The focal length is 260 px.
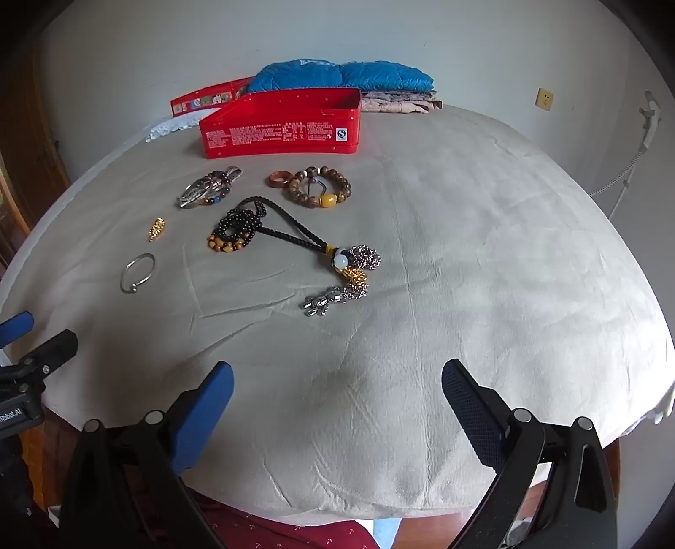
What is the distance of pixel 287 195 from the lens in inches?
10.33

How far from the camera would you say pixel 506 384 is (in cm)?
14.0

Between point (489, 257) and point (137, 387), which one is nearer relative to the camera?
point (137, 387)

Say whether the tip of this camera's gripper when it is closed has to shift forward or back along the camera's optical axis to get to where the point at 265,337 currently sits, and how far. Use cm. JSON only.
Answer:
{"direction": "forward", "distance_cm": 3.3}

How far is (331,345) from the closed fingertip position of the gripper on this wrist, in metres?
0.032

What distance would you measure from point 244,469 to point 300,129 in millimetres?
378

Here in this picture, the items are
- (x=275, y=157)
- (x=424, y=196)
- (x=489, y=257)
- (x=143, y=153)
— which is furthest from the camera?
(x=143, y=153)

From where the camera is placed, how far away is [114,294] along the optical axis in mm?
181

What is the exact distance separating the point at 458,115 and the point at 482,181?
0.474 metres

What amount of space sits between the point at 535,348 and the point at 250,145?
424mm

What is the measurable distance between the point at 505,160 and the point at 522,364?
0.423 m

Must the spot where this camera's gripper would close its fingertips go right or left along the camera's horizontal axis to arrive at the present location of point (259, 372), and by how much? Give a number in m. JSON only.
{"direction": "left", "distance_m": 0.048}

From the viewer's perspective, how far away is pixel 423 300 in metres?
0.182

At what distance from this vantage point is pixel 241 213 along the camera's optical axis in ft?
0.743

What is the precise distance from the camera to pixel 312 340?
16.2 centimetres

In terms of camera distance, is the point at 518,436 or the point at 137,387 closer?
the point at 518,436

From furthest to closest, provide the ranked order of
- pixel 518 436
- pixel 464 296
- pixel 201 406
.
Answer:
pixel 464 296 > pixel 201 406 > pixel 518 436

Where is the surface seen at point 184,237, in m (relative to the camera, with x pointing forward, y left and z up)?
(0.225, 0.153, 0.050)

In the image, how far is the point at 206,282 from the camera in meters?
0.189

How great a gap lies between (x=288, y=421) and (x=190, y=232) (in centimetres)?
20.4

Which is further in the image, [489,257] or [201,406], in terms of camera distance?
[489,257]

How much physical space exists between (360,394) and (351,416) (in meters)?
0.014

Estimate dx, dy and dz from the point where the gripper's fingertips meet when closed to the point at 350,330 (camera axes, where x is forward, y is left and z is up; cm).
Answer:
(3.8, -0.8, 0.9)

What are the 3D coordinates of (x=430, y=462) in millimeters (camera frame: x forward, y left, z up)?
(115, -52, -98)

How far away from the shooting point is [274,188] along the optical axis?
27.4 cm

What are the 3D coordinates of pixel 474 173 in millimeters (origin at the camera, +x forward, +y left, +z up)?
(320, -205, 170)

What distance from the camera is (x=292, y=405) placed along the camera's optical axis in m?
0.136
